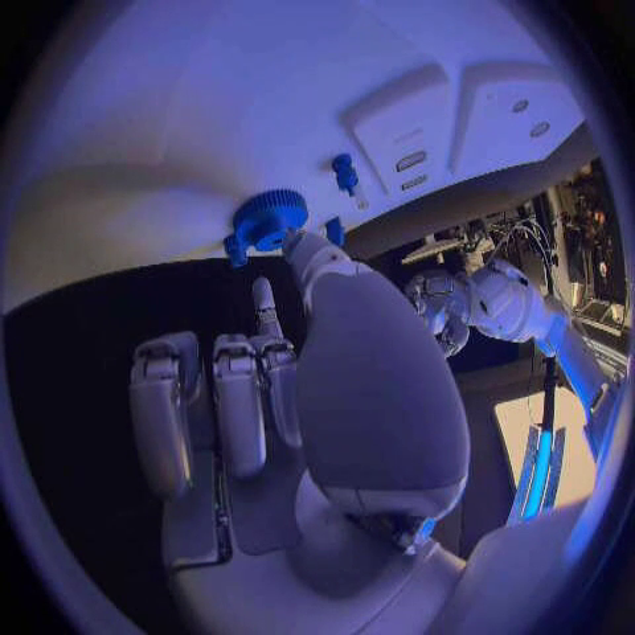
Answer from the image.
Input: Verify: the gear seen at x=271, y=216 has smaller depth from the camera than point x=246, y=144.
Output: no
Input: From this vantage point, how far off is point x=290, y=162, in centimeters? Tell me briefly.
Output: Measured from the camera, point x=290, y=162 is 8.6 centimeters away.
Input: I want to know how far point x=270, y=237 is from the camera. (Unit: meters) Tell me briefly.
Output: Point x=270, y=237 lies at roughly 0.127 meters from the camera.
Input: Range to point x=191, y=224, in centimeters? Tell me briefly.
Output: The distance from the camera to point x=191, y=224 is 10.1 centimeters.
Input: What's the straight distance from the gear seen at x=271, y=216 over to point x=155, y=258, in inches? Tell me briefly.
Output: The distance separating the gear seen at x=271, y=216 and point x=155, y=258 is roughly 4.2 inches.
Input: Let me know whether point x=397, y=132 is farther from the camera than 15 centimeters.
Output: no
